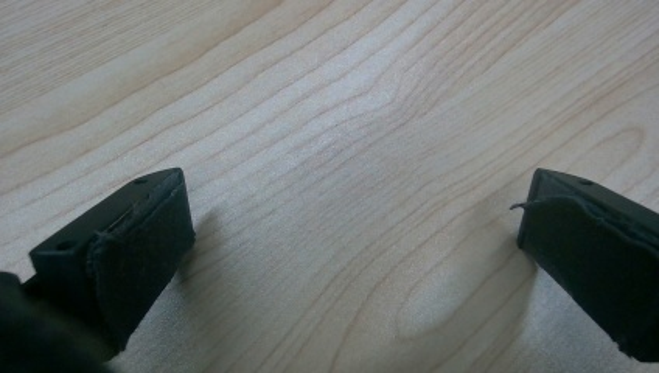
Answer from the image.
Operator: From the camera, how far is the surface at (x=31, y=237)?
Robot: 3.9 in
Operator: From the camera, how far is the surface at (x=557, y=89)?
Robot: 4.7 in
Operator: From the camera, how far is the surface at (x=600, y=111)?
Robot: 4.5 in
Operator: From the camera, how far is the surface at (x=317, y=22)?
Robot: 5.1 in
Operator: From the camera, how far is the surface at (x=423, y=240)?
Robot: 3.9 in
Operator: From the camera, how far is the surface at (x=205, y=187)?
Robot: 4.1 in
